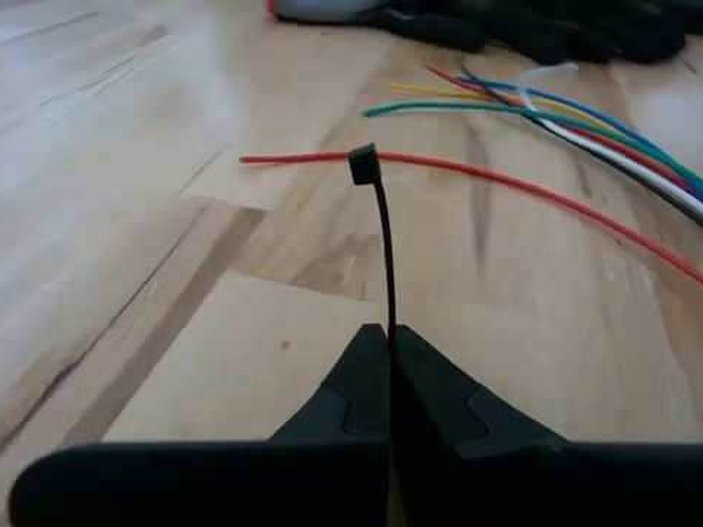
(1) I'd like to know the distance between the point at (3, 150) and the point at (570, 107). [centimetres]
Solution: 25.4 cm.
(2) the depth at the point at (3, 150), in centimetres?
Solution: 18.3 cm.
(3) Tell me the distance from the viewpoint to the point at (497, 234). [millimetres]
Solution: 155 mm.
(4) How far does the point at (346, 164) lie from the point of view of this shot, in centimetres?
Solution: 18.6 cm.
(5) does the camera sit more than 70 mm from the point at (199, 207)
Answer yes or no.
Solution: Yes.
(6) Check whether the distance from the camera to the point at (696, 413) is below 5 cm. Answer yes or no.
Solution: No.
